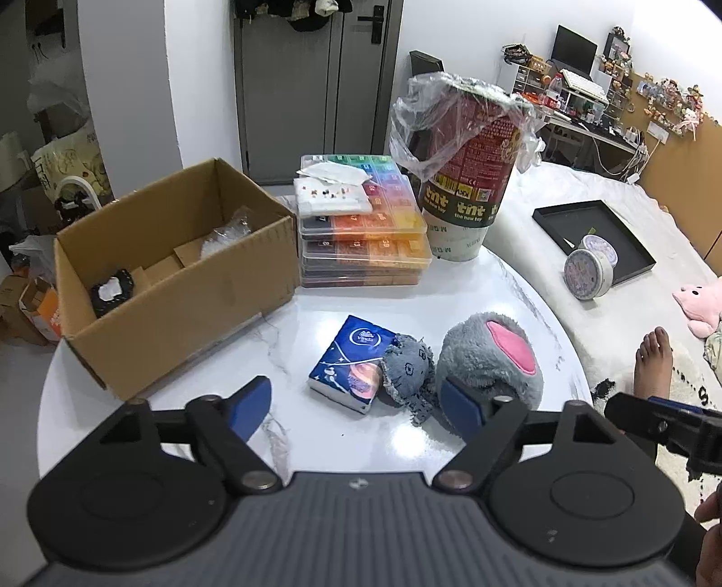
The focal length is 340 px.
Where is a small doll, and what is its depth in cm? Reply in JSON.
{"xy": [406, 370], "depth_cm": 25.6}
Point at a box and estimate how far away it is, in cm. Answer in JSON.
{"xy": [180, 280], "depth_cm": 21.0}
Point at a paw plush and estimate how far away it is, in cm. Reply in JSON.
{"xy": [489, 366], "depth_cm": 21.4}
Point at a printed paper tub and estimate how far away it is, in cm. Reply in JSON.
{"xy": [469, 176], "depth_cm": 31.4}
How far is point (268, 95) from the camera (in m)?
1.44
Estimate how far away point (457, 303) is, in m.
0.35
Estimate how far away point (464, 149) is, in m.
0.30
